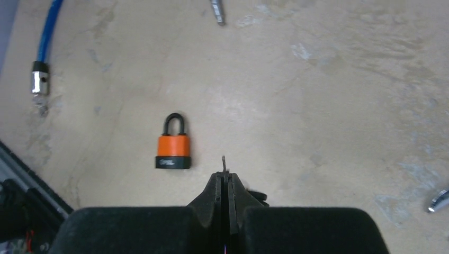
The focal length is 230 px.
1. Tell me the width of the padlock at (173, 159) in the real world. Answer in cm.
4.1 centimeters.
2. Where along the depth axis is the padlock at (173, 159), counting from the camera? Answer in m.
0.281 meters.
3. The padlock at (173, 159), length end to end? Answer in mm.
73 millimeters.
